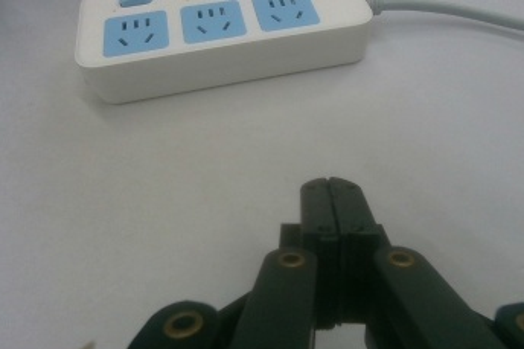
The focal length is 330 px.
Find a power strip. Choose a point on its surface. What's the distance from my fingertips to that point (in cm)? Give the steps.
Where the fingertips would meet: pixel (324, 202), depth ≈ 11.2 cm
Power strip: pixel (162, 48), depth ≈ 17.5 cm
Ahead = object depth − fingertip depth = 17.5 − 11.2 = 6.3 cm
Right of the fingertips ≈ -8.1 cm
Down from the fingertips ≈ -7.8 cm
Distance = √(ahead² + right² + down²) = √(6.3² + (-8.1)² + (-7.8)²) = 12.9 cm
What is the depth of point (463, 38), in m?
0.228
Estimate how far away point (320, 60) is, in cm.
20.3
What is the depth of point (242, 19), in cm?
18.8
